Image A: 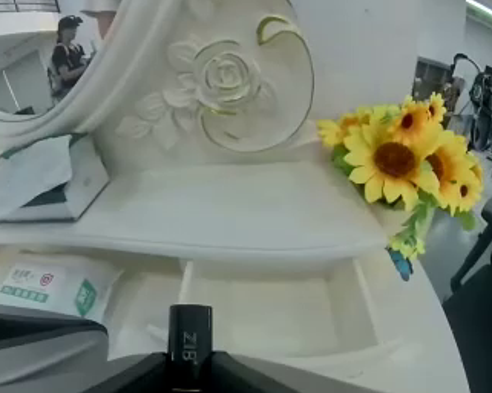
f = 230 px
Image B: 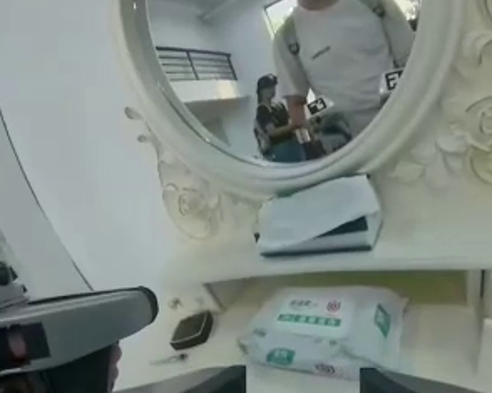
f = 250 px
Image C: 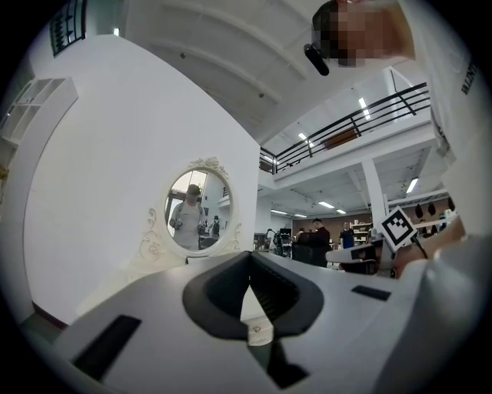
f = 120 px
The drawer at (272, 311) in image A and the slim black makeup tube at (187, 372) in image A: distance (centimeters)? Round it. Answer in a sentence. As the crow flies, the drawer at (272, 311) in image A to the slim black makeup tube at (187, 372) in image A is 13 cm.
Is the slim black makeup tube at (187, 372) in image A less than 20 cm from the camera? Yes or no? Yes
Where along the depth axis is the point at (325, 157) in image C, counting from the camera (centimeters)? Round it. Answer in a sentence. Looking through the camera, the point at (325, 157) in image C is about 225 cm away.
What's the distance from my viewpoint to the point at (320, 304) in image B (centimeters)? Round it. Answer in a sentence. The scene depth at the point at (320, 304) in image B is 27 cm.
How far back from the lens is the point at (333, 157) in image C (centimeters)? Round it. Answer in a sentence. Looking through the camera, the point at (333, 157) in image C is about 209 cm away.
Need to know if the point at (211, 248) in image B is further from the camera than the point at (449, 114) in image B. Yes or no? Yes
